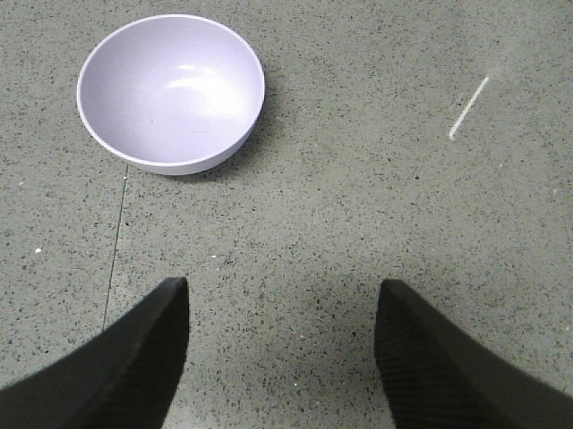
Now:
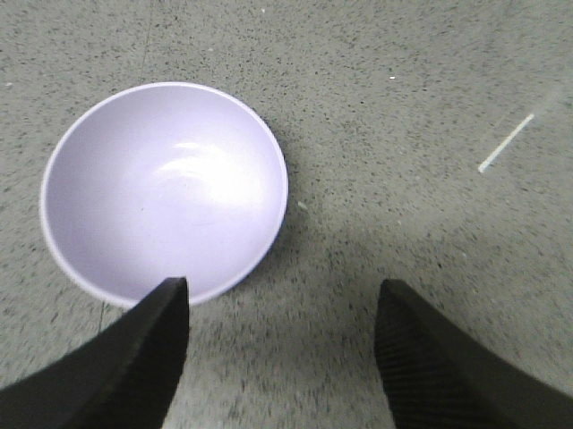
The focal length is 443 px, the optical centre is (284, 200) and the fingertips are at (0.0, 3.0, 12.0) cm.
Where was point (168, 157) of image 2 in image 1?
[175, 77]
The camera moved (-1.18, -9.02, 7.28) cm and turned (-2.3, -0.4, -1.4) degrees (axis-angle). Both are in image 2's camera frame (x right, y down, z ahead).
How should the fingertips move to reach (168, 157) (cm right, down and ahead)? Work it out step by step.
In image 1: (175, 77)
Lens distortion: small
Corrected for the turn = (175, 77) rotated by (2.3, 0.4, 1.4) degrees = (180, 55)
Shift in y = 55 - 157 = -102 px
Pixels from centre = 55 - 200 = -145 px
Depth = (focal length × move down - pixels from centre × move ahead) / shift = (443 × (-9.02) - (-145) × 7.28) / (-102) = (-3995.86 - (-1055.6)) / (-102) = -2940.26 / (-102) = 28.8 cm
Right of the camera = (x - centre x) × depth / focal length = (168 - 284) × 28.8 / 443 = -7.5 cm
Down from the camera = (y - centre y) × depth / focal length = (157 - 200) × 28.8 / 443 = -2.8 cm
Offset = (right, down, depth) - fingertips = (-7.5, -2.8, 28.8) - (0.0, 3.0, 12.0) = (-7.5, -5.8, 16.8) cm
Between the fingers? no
